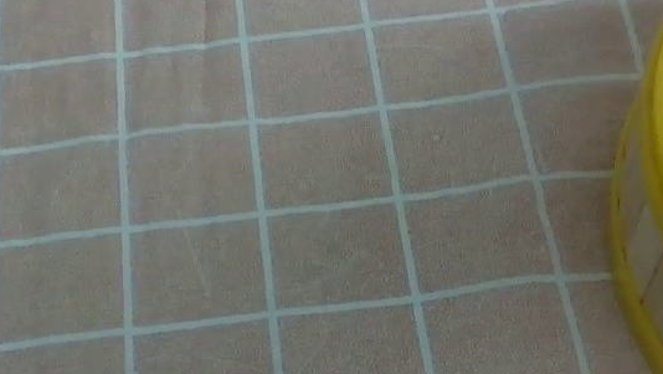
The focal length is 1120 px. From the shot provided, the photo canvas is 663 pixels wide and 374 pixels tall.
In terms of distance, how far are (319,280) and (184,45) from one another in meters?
0.117

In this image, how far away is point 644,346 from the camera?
0.352 metres

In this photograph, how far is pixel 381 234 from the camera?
1.272 ft

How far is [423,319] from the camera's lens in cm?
36.9

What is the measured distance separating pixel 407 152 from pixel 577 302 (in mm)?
81

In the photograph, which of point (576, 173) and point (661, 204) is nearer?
point (661, 204)

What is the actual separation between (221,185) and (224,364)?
2.75 inches

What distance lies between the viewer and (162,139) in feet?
1.347

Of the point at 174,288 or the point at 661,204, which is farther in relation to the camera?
the point at 174,288

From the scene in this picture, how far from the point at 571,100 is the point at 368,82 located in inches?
2.93

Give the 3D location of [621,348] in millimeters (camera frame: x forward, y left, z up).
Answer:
(363, -93, -52)

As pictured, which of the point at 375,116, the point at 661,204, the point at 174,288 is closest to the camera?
the point at 661,204

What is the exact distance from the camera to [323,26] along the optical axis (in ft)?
1.442

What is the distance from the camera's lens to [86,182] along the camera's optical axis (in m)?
0.401

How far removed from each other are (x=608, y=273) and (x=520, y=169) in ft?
0.162

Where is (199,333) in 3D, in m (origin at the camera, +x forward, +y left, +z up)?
(0.367, 0.044, -0.049)

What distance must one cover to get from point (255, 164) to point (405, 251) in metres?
0.064

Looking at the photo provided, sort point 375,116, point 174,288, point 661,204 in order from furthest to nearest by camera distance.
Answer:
1. point 375,116
2. point 174,288
3. point 661,204

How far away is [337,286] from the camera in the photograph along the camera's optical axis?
0.377 meters

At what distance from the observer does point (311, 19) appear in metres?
0.442

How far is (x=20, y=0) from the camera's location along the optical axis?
1.474 feet

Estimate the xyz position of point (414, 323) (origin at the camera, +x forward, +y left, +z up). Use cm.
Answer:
(36.9, -2.7, -4.5)

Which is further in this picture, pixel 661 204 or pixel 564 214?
pixel 564 214
